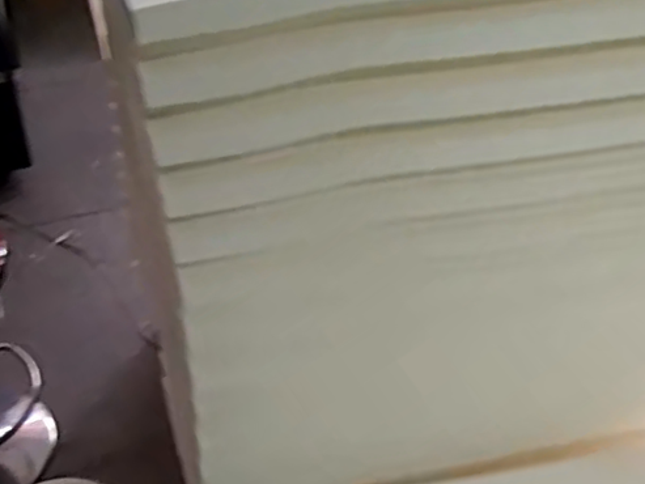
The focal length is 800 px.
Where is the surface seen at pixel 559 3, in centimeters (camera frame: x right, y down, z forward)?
(12.4, -12.6, 44.0)

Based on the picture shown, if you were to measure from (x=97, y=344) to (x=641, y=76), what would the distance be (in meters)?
1.732

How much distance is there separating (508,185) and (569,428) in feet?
0.732

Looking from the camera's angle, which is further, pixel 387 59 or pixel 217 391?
pixel 217 391

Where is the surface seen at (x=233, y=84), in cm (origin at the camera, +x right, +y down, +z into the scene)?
(-4.5, -7.9, 40.1)

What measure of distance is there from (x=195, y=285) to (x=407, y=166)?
13.9 centimetres

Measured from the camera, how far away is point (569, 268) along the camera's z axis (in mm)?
533

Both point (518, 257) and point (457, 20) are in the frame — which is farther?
point (518, 257)

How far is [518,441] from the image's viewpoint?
2.001ft

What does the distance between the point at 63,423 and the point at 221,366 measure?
4.809ft

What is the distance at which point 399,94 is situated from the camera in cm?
43.9

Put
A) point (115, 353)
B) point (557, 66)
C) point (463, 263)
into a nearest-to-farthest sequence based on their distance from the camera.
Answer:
1. point (557, 66)
2. point (463, 263)
3. point (115, 353)

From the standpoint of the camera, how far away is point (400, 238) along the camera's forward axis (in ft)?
1.596

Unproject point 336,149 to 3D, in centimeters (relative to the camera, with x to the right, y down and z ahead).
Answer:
(0.7, -5.1, 44.5)

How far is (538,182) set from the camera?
500mm

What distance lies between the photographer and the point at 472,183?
1.589 feet

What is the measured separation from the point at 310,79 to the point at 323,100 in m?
0.015

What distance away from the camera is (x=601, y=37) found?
1.508 ft

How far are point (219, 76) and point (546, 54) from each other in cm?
18.4

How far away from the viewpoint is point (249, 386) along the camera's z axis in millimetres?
498

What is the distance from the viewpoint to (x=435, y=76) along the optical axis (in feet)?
1.446

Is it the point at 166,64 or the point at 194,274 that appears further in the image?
the point at 194,274

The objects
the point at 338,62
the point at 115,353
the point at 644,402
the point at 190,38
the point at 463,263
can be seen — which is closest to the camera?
the point at 190,38
